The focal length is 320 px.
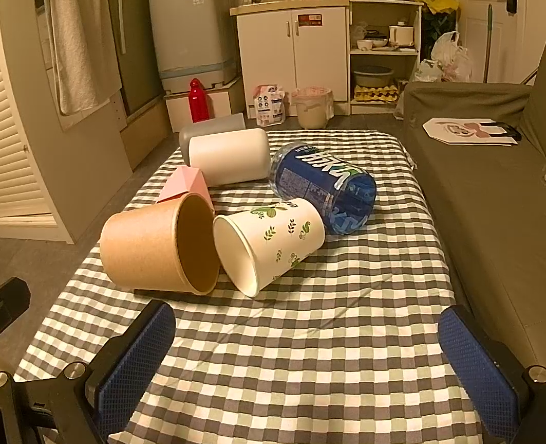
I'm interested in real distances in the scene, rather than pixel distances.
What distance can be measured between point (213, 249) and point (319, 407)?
0.168 meters

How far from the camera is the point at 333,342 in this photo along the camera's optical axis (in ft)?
0.719

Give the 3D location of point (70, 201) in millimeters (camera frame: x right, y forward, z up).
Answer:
(-899, 1192, 79)

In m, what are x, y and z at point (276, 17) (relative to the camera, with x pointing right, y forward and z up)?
(-0.013, 1.666, 1.252)

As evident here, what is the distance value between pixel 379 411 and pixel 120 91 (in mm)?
1882

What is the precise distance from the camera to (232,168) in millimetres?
391

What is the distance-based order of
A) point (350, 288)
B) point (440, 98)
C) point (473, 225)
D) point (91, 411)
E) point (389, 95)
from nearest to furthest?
point (91, 411) → point (350, 288) → point (473, 225) → point (440, 98) → point (389, 95)

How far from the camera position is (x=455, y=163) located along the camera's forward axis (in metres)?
0.778

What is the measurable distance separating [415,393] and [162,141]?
2125 millimetres

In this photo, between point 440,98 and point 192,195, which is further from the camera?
point 440,98

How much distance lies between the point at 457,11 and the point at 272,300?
7.532ft

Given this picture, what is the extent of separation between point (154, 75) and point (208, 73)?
38.7cm

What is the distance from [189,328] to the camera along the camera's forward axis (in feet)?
0.810

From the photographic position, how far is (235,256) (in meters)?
0.276

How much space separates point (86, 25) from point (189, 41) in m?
0.787

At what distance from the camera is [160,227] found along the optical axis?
23.1 centimetres

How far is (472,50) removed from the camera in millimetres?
1457

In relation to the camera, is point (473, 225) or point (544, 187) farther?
point (544, 187)

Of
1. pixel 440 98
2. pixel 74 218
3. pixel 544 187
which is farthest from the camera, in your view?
pixel 74 218

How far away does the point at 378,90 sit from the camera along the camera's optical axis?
1900 mm

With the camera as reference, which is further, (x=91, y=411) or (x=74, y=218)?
(x=74, y=218)

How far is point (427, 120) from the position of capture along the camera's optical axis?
1.040 metres

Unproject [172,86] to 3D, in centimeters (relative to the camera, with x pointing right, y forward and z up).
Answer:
(-69.2, 192.0, 89.2)
